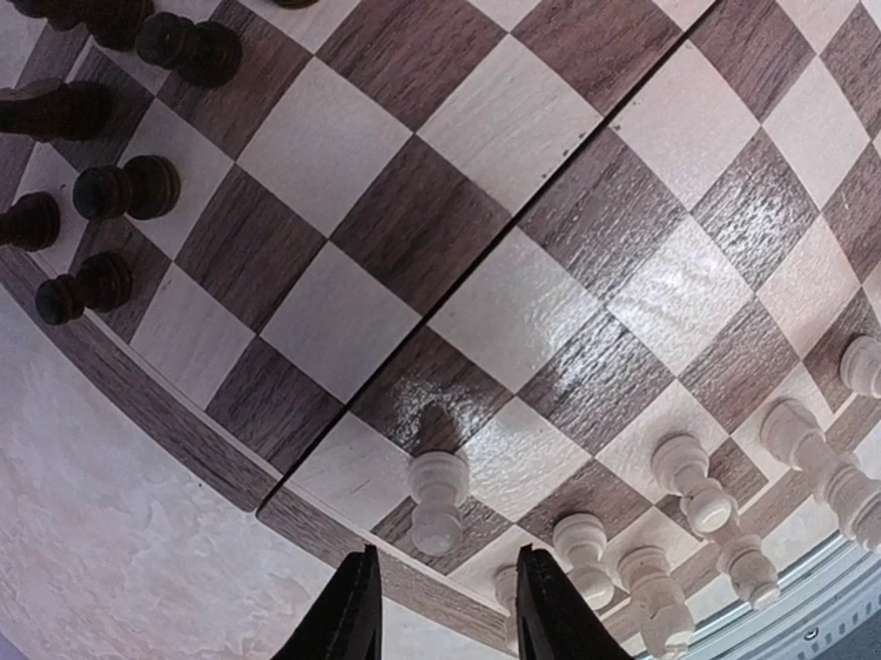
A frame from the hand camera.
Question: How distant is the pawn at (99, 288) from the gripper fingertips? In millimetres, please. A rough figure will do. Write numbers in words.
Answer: One hundred eight millimetres

